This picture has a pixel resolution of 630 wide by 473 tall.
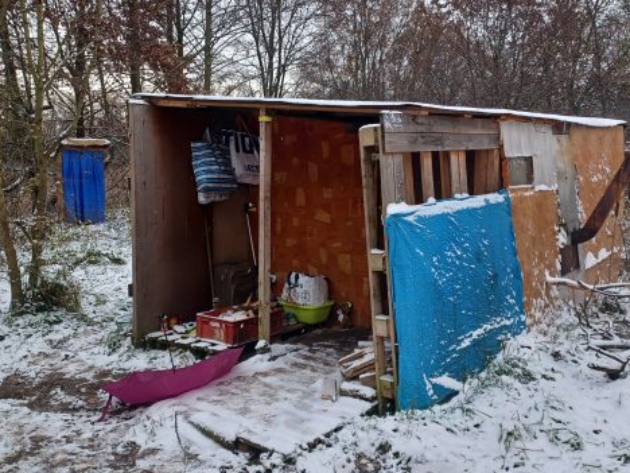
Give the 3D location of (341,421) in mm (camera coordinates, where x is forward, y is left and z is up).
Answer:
(4156, -184, -1297)

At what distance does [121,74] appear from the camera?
10.5 m

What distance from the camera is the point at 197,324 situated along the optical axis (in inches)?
237

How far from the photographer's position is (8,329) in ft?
22.2

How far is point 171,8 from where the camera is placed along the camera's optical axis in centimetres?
1356

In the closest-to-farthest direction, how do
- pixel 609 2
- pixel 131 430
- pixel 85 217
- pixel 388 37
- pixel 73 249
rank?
pixel 131 430, pixel 73 249, pixel 85 217, pixel 609 2, pixel 388 37

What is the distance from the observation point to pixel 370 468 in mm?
3657

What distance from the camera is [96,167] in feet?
41.1

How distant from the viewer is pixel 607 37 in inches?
607

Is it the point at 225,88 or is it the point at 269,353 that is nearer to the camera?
the point at 269,353

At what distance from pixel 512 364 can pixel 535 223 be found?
1549mm

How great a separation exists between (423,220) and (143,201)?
10.4ft

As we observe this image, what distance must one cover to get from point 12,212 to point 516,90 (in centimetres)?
1244

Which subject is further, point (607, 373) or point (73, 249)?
point (73, 249)

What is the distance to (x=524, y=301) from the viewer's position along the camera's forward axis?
525 centimetres

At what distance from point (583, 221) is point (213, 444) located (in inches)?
191

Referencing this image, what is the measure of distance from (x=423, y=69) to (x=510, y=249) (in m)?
15.3

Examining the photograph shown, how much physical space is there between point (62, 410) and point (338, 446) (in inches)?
95.3

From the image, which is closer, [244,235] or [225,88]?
[244,235]

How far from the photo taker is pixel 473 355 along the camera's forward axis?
4621 mm

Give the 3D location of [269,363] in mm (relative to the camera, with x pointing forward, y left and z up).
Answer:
(5458, 417, -1169)

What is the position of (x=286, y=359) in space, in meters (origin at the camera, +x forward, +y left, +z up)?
(5.55, 0.27, -1.15)

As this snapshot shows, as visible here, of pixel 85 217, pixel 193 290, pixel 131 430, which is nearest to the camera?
pixel 131 430
